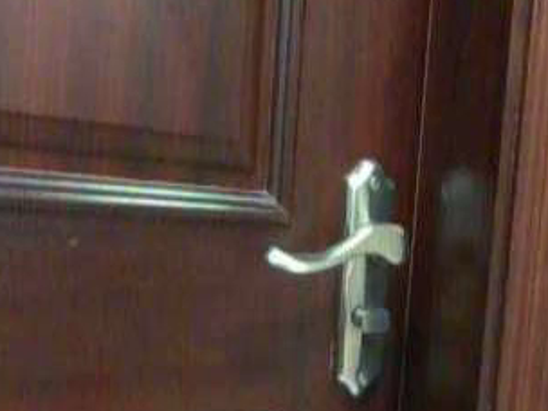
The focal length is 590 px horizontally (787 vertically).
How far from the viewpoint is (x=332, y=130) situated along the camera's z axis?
47.9 cm

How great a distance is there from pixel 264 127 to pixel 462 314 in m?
0.187

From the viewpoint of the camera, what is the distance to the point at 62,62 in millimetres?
408

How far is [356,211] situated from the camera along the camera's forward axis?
1.574 feet

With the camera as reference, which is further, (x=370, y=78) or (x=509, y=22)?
(x=370, y=78)

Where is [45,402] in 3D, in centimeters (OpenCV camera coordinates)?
(-16.2, 10.6, 40.9)

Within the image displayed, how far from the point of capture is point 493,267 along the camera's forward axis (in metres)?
0.421

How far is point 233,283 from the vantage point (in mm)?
455

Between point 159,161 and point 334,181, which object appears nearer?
point 159,161

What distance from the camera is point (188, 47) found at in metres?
0.439

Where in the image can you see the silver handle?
[348, 271]

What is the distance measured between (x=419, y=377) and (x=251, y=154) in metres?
0.196

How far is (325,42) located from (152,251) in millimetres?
183

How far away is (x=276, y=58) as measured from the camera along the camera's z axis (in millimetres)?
462

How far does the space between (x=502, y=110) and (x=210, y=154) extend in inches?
8.41

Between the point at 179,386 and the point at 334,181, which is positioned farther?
the point at 334,181

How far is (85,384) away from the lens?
1.371ft

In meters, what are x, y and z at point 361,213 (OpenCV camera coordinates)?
(0.072, 0.006, 0.480)
